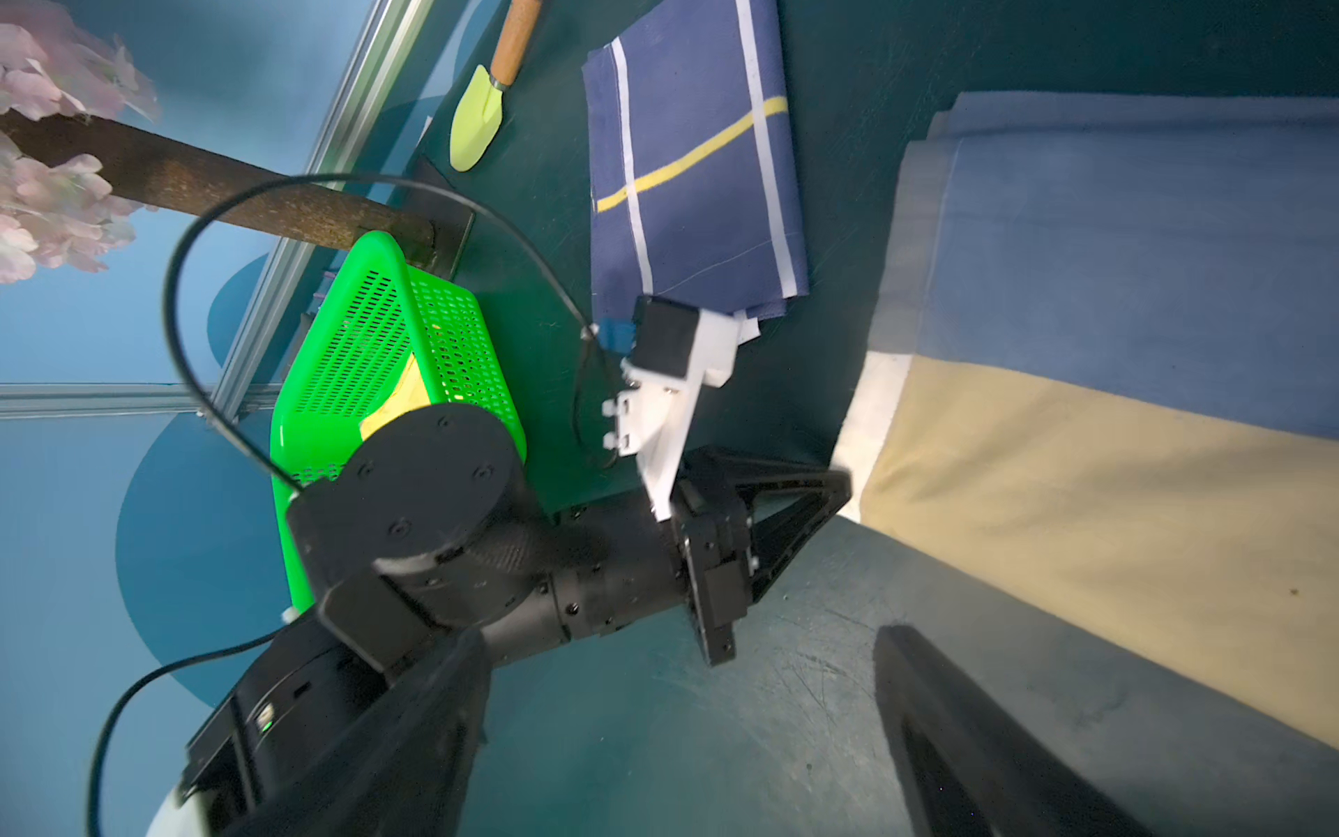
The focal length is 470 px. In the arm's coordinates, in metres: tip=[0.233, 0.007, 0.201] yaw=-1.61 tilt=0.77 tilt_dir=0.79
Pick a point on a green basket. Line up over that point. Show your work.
Green basket: at (406, 306)
Spot straight below the gripper: (878, 518)
Error right in the picture ≈ -0.326 m
Error up in the picture ≈ 0.129 m
Picture right, in the arm's axes = (cos(yaw), sin(yaw)) = (cos(-1.61), sin(-1.61)) = (-0.039, -0.999)
Picture up, in the arm's axes = (-sin(yaw), cos(yaw)) = (0.999, -0.039)
Move = error right × picture right + error up × picture up = -0.326 × (-0.039, -0.999) + 0.129 × (0.999, -0.039) = (0.142, 0.321) m
New position = tip + move = (0.233, 0.007) + (0.142, 0.321) = (0.375, 0.328) m
Distance to move = √(0.142² + 0.321²) = 0.351 m
Lined up before moving (within 0.02 m)? 0.351 ≥ 0.02, so no
